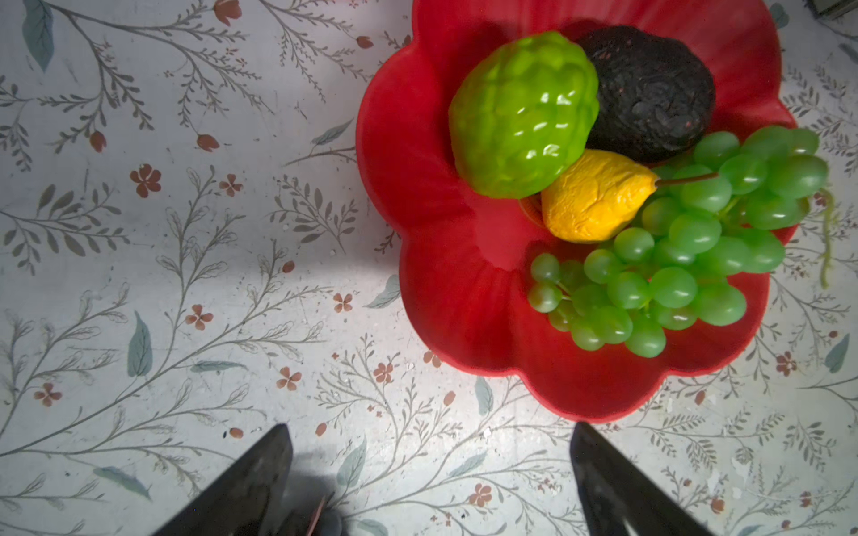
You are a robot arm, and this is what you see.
Is the shortest distance from the red bowl located at 472,240 to the gripper's pointing ray at most 22 mm? Answer yes or no.
No.
Would the fingertips undershoot the red bowl located at 472,240 if the gripper advanced 92 mm? Answer yes or no.
Yes.
Without touching the camera, which way should the yellow fruit located at 594,199 be moved sideways so that it's centred horizontally in the frame?
left
In the camera frame, which vertical direction should the end effector take to move toward the yellow fruit located at 594,199: up or down?
up
